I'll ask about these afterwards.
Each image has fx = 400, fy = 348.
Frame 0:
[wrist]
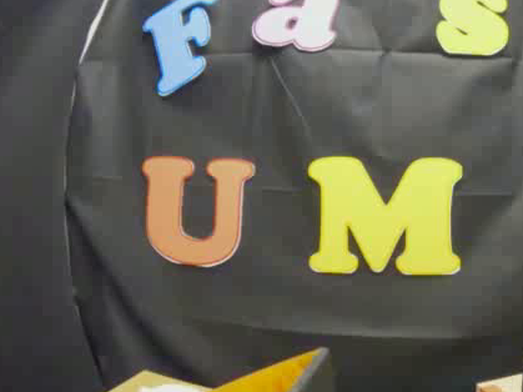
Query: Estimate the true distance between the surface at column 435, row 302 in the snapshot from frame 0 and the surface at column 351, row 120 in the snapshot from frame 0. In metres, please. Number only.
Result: 0.535
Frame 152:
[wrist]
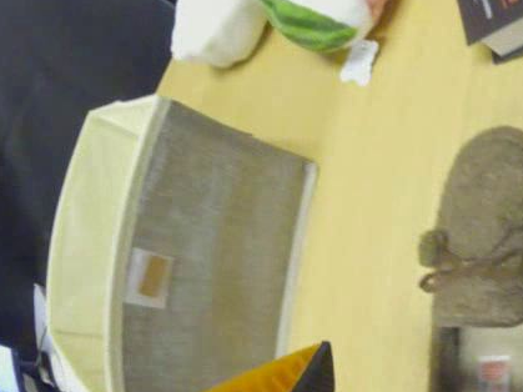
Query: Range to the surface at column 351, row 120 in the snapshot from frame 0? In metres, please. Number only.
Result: 0.947
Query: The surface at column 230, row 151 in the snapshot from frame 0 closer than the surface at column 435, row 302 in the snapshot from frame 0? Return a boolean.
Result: false
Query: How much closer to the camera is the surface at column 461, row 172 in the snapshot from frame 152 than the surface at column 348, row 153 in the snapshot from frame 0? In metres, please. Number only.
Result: 0.738
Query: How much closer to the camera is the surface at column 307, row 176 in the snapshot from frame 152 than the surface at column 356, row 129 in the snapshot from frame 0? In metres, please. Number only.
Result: 0.580
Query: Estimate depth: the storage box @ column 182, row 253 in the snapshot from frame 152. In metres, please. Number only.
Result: 0.277
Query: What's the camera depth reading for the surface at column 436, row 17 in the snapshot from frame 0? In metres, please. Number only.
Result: 0.900
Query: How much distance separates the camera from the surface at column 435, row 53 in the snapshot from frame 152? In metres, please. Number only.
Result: 0.308
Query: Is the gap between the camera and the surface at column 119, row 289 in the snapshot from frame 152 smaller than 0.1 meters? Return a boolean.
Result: false
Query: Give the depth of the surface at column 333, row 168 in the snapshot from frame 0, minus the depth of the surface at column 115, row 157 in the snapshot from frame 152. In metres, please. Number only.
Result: 0.527
